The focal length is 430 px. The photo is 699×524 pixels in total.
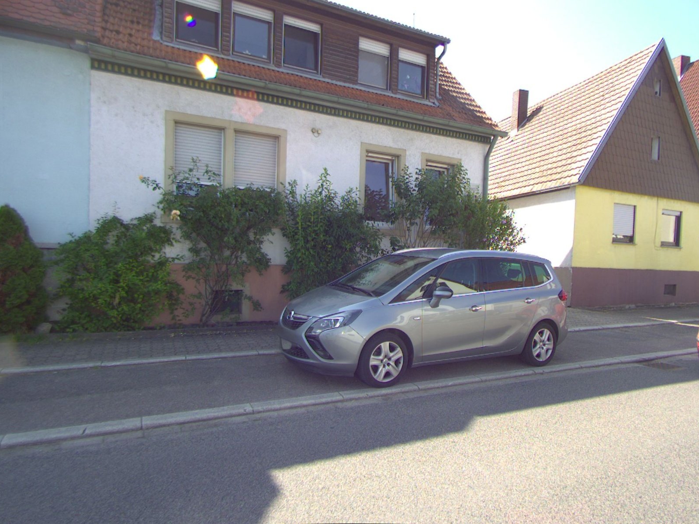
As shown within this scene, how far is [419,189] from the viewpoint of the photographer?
357 inches

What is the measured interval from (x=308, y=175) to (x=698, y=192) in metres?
15.1

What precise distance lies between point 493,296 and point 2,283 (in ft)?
23.2

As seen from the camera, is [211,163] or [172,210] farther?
[211,163]

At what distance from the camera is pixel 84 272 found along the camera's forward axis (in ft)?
23.6

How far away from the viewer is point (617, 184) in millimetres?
13565

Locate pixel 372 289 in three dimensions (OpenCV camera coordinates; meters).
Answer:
(0.28, 0.32, 5.22)

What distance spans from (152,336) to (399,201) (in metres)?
5.95

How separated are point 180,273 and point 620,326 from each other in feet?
31.4

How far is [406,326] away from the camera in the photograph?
5.20m

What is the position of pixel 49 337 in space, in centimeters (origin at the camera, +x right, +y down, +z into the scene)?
(-448, 109, 649)

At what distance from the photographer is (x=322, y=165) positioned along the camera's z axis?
926 cm

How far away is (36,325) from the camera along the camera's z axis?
6.74 meters

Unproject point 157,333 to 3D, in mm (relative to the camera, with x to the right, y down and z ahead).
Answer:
(-3160, 1133, 7133)

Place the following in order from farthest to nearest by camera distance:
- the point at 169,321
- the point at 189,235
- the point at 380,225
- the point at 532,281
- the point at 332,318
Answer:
the point at 380,225 → the point at 169,321 → the point at 189,235 → the point at 532,281 → the point at 332,318

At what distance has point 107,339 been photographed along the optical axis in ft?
21.4

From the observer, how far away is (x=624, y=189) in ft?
45.2

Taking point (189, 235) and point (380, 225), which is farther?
point (380, 225)

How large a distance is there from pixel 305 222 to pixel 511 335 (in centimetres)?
435

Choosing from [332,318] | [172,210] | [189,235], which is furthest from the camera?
[189,235]

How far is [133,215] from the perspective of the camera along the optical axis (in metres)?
7.72

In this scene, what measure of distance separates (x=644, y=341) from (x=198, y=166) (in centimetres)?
920

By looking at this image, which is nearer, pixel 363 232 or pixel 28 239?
pixel 28 239
